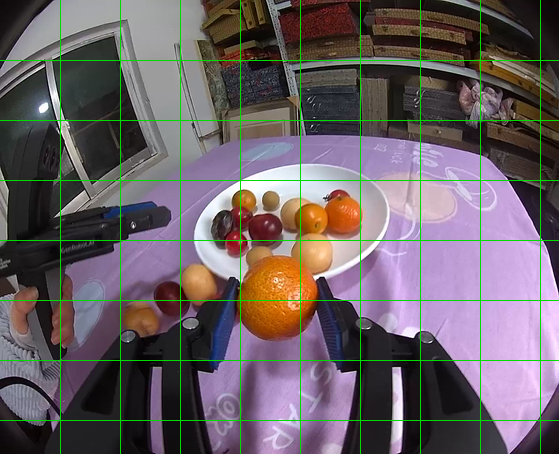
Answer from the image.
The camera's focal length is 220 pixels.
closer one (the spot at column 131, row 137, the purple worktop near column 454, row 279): The purple worktop near column 454, row 279
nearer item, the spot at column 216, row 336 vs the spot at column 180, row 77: The spot at column 216, row 336
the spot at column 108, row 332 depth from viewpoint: 205 millimetres
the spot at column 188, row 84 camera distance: 1207 millimetres
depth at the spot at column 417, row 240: 229 millimetres
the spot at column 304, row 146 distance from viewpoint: 572 millimetres
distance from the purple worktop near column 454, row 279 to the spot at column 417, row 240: 73 millimetres
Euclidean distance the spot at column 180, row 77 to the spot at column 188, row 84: 89 millimetres
